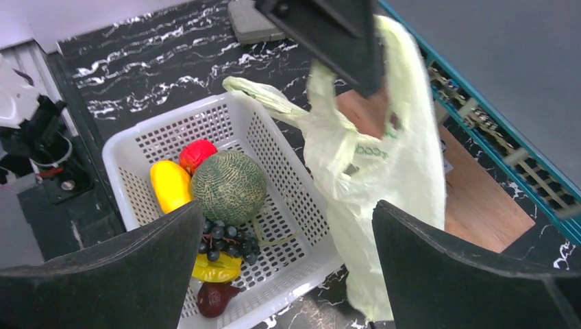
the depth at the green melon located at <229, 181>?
42.8 cm.

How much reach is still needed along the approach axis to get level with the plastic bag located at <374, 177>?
4.8 cm.

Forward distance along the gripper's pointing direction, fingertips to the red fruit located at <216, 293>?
5.6 cm.

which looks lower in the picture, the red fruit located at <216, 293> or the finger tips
The red fruit located at <216, 293>.

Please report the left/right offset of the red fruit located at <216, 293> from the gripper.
Left by 10.5 cm.

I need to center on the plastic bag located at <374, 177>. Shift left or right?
Right.

